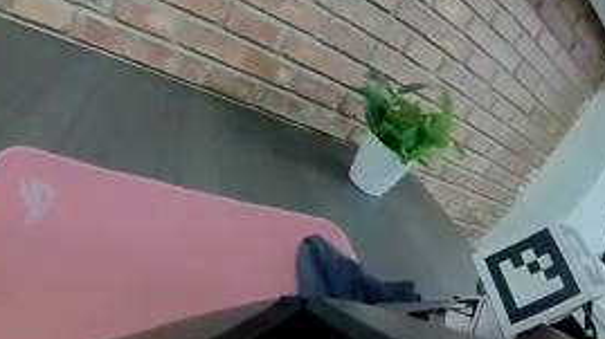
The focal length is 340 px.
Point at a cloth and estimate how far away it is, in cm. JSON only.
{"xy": [327, 275], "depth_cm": 33.2}
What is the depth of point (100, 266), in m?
0.228
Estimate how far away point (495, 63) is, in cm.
79.2
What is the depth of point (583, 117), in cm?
100.5
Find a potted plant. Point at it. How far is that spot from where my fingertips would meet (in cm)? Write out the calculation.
Where the fingertips would meet: at (321, 294), depth ≈ 11.0 cm
Potted plant: at (408, 133), depth ≈ 57.7 cm
Ahead = object depth - fingertip depth = 57.7 - 11.0 = 46.7 cm
Right of the fingertips ≈ 18.5 cm
Down from the fingertips ≈ -6.3 cm
Distance = sqrt(ahead^2 + right^2 + down^2) = sqrt(46.7^2 + 18.5^2 + (-6.3)^2) = 50.6 cm
